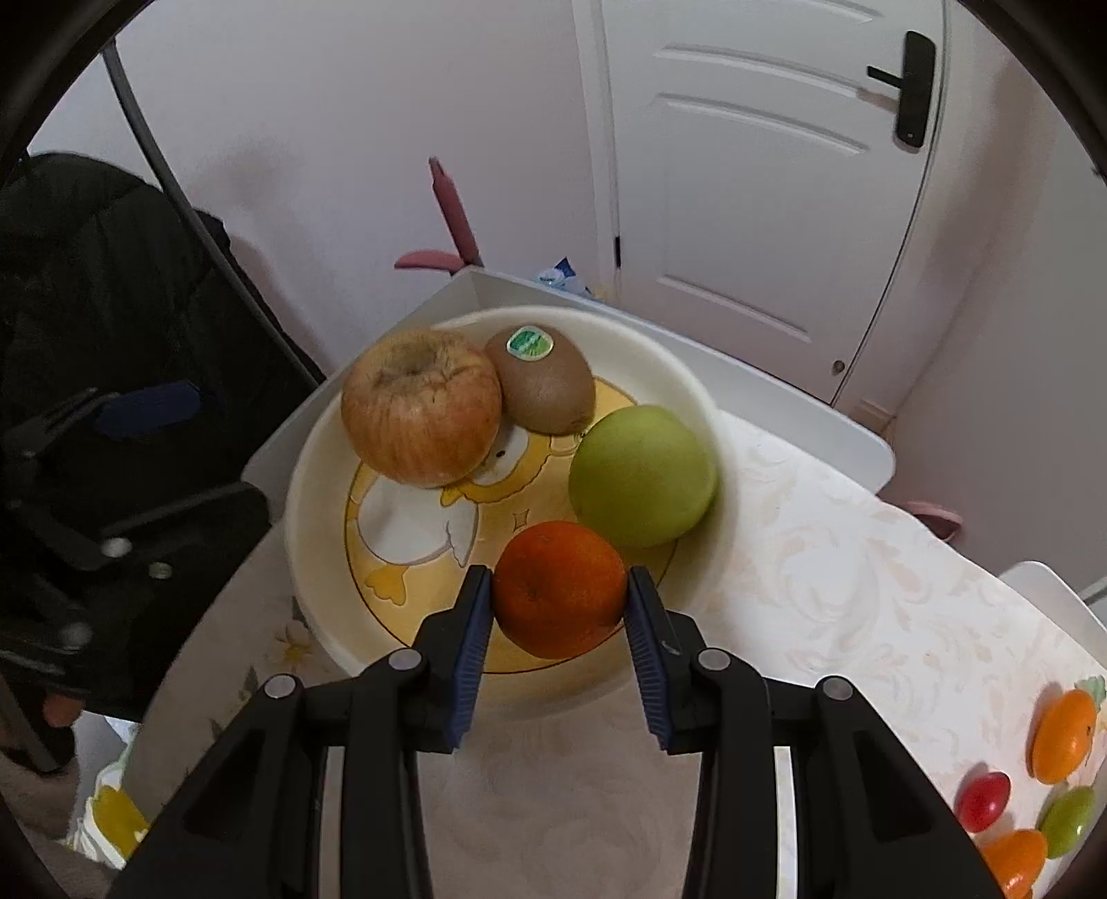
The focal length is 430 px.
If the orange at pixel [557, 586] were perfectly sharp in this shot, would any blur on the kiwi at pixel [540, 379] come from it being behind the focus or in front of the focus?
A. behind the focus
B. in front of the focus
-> A
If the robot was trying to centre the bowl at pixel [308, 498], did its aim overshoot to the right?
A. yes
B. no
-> A
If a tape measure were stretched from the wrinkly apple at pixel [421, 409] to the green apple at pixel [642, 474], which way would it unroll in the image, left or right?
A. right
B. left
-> A
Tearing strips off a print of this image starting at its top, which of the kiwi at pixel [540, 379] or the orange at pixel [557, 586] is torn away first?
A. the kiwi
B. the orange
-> A
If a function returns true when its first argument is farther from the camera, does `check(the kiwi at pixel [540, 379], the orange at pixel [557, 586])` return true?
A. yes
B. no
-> A
